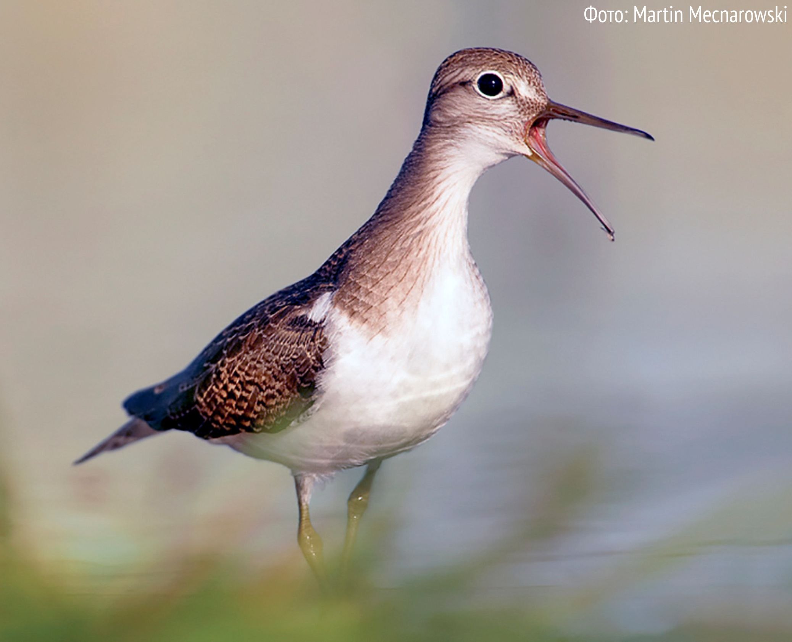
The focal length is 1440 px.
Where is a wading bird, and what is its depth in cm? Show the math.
Position in the image: (374, 309)
Edge pixels: (255, 456), (540, 76)
Size in the image = sqrt((540 - 255)**2 + (456 - 76)**2) = 475 px
True size ~ 10.6 cm
Distance = focal length * true size / size in the image = 1440 * 10.6 / 475 = 32.1 cm
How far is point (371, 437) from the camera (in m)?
0.313
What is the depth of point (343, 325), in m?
0.311
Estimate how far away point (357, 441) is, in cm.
31.5
